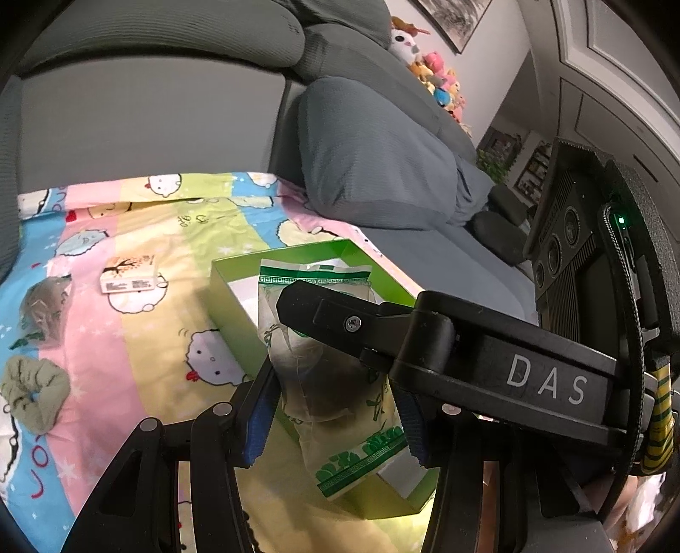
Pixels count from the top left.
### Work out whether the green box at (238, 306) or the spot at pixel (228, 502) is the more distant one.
the green box at (238, 306)

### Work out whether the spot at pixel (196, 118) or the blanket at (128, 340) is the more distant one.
the spot at pixel (196, 118)

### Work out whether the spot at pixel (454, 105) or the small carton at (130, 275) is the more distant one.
the spot at pixel (454, 105)

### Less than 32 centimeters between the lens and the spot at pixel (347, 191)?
no

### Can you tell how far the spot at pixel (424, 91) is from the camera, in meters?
around 0.737 meters

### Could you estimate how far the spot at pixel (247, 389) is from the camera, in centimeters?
around 8.9 centimeters

